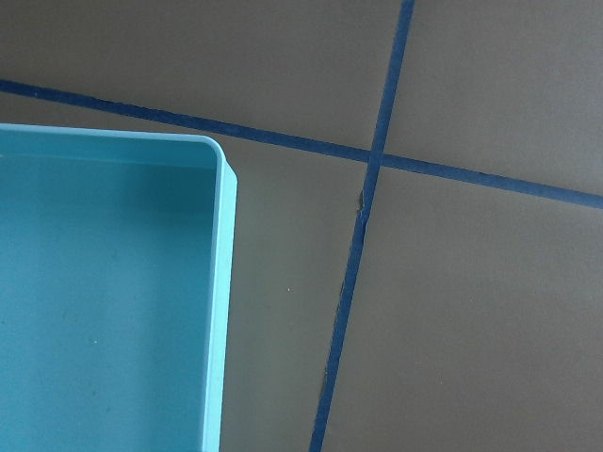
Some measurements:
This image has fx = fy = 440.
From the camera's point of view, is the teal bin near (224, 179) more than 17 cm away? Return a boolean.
True
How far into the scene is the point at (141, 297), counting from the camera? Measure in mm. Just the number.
364
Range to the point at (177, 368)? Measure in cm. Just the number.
36.5
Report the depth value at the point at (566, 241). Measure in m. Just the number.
0.359
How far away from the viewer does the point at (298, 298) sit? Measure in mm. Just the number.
366
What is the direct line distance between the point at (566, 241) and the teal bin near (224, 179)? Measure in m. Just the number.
0.284
